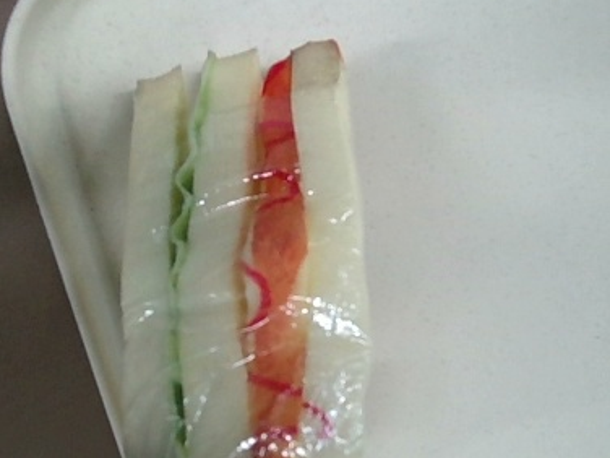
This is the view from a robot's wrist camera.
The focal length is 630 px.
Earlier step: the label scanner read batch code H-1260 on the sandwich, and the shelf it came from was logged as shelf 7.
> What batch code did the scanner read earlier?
The scanner read batch code H-1260.
> Depth reading at the spot at pixel (70, 226) in meters? Just the number.
0.182
> The sandwich at (242, 335) closer than the spot at pixel (47, 332)? Answer yes or no.
Yes
> In three-dimensional space, how far apart are the sandwich at (242, 335) and the spot at pixel (382, 223) in meters? Just the number.
0.094
> Work out how far the spot at pixel (81, 208) is from the camera's viewpoint. Measure in meters. Just the number.
0.182
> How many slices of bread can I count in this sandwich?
There are three slices of bread.
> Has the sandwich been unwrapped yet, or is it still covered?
It is still wrapped in clear plastic.
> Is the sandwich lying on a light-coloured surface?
Yes, it is.
